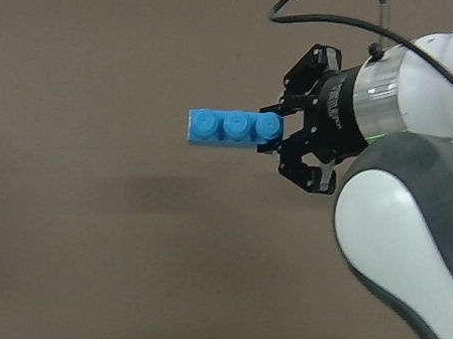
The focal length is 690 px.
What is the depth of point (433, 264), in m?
0.38
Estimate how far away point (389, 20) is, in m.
0.89
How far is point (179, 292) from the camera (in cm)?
84.8
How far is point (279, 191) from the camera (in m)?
0.86
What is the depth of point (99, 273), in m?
0.85
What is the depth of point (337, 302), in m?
0.84
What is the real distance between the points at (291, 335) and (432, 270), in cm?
47.9
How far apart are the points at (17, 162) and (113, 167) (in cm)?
12.1
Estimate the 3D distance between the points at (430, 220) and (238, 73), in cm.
54.0
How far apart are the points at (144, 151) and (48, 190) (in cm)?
12.9
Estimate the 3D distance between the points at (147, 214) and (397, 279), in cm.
49.8
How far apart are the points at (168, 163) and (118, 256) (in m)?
0.13
